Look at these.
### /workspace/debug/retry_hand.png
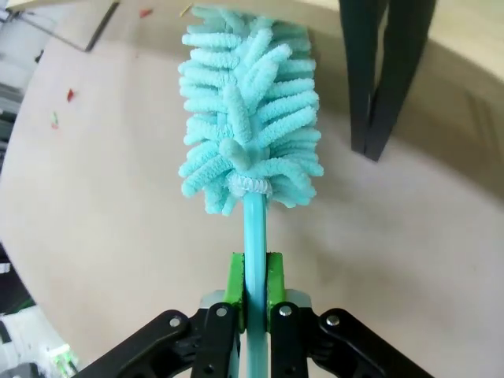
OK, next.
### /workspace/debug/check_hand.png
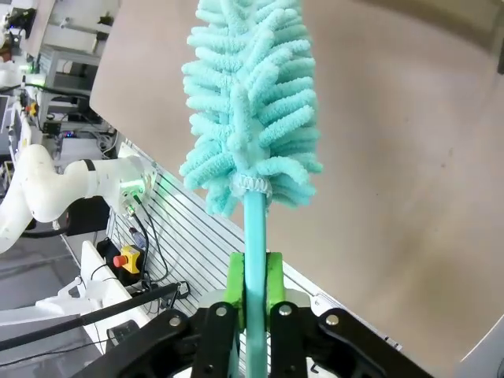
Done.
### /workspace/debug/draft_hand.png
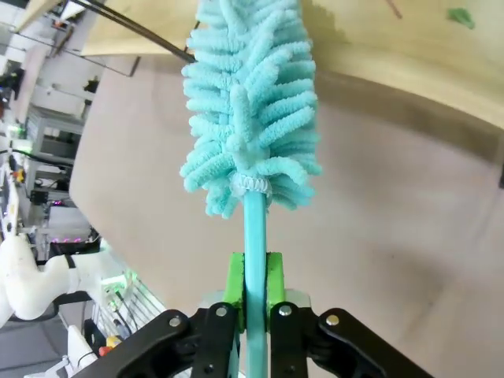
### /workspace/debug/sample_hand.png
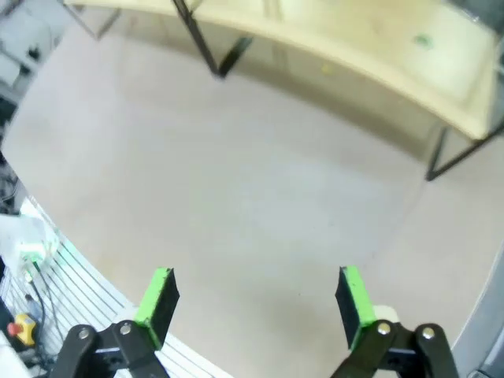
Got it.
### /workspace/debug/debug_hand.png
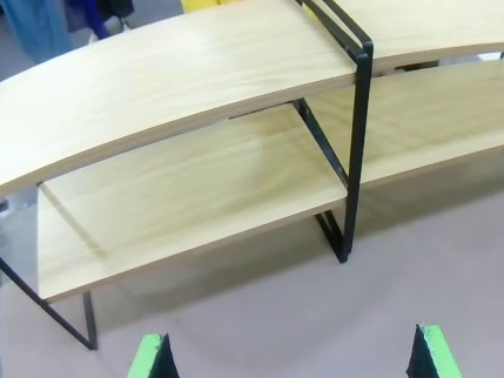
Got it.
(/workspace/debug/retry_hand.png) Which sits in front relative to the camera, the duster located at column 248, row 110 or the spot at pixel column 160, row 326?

the spot at pixel column 160, row 326

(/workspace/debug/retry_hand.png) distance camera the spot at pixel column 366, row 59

8.2 cm

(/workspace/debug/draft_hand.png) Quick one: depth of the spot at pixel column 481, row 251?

26.4 cm

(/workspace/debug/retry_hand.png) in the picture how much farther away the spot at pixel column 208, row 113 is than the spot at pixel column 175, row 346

4.0 cm

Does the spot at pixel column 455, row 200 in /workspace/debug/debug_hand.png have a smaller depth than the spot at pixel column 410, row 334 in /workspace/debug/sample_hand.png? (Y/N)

N

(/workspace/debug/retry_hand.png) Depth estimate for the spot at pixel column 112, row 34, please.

32.9 cm

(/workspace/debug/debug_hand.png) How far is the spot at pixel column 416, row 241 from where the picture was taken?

63.1 cm

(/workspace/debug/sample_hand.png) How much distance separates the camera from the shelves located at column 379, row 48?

27.1 cm

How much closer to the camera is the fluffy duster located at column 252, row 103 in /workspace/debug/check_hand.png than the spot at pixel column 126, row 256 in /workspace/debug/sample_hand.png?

35.3 cm

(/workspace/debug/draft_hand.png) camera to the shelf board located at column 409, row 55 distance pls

18.6 cm

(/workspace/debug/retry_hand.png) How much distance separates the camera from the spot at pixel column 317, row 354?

8.9 cm

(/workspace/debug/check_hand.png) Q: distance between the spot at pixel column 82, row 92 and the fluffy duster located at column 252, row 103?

229.0 cm

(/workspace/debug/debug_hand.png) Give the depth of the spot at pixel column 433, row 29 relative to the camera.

41.0 cm

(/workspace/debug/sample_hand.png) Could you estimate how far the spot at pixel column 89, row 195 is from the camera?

50.5 cm

